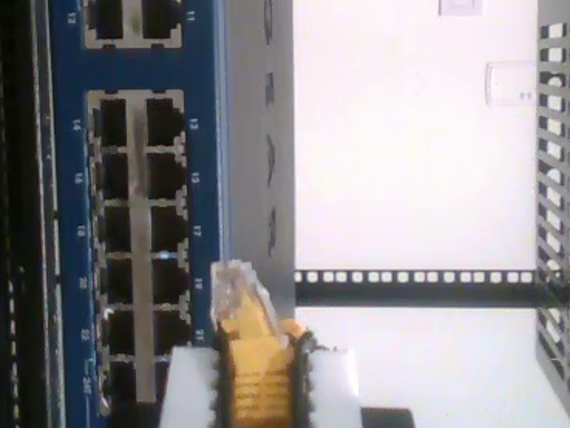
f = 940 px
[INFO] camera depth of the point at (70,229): 24.8 cm
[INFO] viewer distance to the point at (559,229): 57.7 cm
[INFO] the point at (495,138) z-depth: 303.6 cm
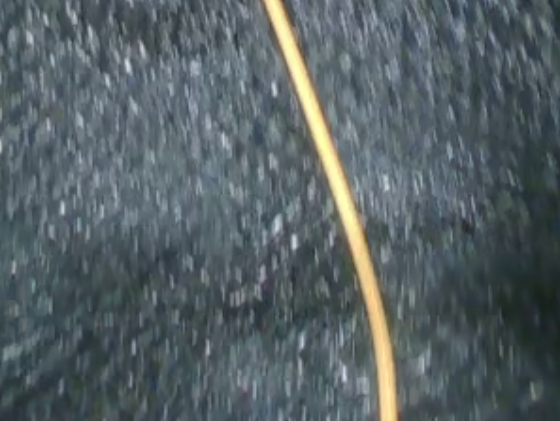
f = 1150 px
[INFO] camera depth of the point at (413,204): 42.0 cm
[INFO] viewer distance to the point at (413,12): 43.2 cm
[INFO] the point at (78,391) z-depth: 39.8 cm
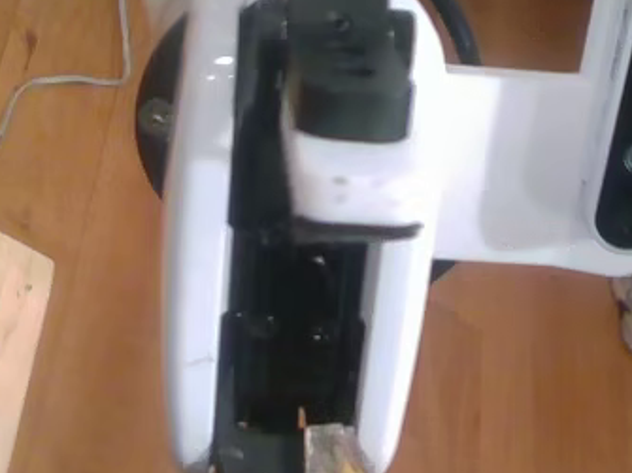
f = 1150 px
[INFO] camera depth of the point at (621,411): 285.6 cm
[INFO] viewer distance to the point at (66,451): 165.8 cm
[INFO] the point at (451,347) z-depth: 240.0 cm
